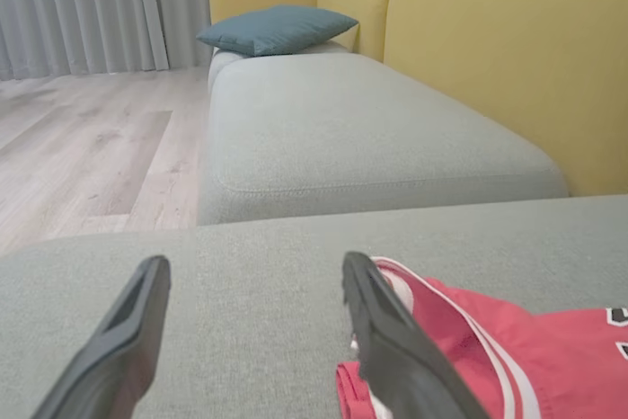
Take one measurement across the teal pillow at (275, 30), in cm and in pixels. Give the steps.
Actual size ≈ 64.8 cm
Edges: (197, 36), (355, 24)
Apparent size = √((355 − 197)² + (36 − 24)²) = 158 px
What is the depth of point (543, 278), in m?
0.334
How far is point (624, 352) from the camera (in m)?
0.220
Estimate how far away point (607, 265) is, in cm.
34.3
